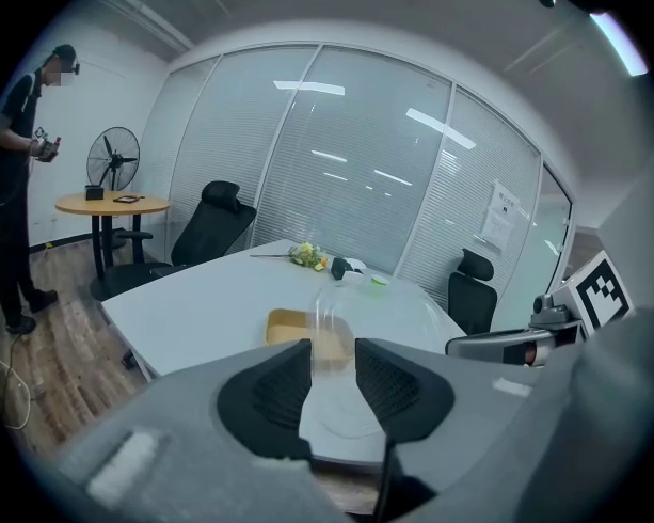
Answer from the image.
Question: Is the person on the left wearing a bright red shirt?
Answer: No, the shirt is dark.

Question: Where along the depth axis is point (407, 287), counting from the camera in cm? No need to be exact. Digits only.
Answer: 90

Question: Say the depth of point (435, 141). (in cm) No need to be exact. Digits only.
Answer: 81

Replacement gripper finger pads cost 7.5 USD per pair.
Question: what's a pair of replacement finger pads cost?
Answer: A pair costs 7.5 USD.

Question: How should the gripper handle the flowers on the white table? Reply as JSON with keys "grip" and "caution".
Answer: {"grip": "close gently around the stems", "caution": "avoid squeezing the blooms"}

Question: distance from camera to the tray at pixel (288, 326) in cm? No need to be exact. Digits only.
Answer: 31

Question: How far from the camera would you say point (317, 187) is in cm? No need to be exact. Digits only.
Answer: 99

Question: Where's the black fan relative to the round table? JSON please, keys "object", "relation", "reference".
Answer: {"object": "fan", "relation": "next to", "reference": "round table"}

